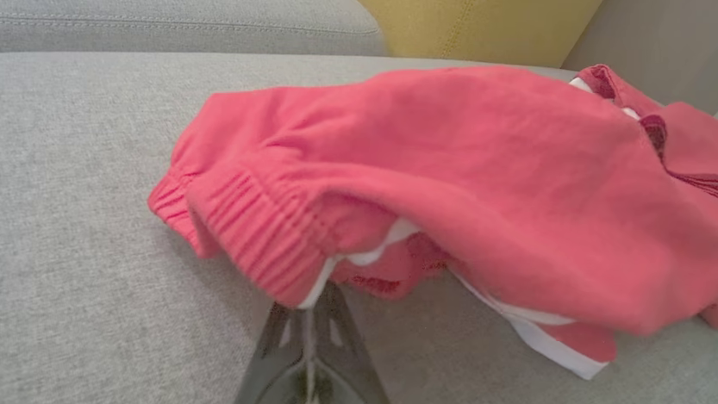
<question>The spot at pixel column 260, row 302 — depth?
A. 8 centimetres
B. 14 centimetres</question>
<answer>B.</answer>
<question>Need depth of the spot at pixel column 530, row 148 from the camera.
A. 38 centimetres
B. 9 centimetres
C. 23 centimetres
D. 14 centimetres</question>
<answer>D.</answer>
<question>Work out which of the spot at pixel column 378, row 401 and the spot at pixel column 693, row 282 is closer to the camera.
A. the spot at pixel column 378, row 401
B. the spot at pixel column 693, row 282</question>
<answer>A.</answer>
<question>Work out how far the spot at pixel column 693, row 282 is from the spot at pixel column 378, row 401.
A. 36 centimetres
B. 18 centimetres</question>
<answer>B.</answer>
